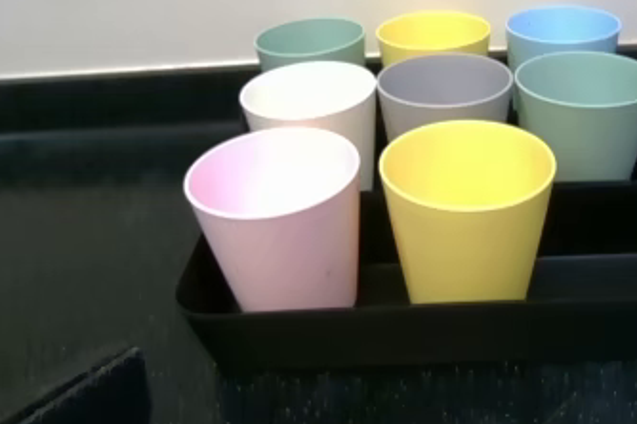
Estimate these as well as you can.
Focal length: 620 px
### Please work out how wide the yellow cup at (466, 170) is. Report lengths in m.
0.064

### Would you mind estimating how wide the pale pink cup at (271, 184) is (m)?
0.067

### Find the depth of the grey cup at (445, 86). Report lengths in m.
0.373

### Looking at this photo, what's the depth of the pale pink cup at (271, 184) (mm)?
303

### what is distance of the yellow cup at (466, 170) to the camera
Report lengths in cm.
30.3

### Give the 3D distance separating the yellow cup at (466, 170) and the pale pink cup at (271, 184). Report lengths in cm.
9.5

